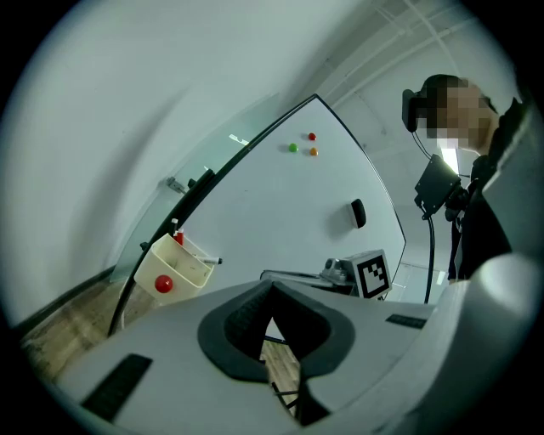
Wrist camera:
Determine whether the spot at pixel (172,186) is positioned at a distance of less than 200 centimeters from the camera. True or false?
true
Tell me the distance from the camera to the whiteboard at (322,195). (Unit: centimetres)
40.8 centimeters
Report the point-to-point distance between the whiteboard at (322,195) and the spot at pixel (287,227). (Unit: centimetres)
16.5 centimeters
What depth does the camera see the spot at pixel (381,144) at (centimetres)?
166.8 centimeters
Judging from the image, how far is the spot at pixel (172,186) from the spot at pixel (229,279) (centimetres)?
84.9 centimeters
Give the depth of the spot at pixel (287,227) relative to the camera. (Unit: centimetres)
36.4 centimeters
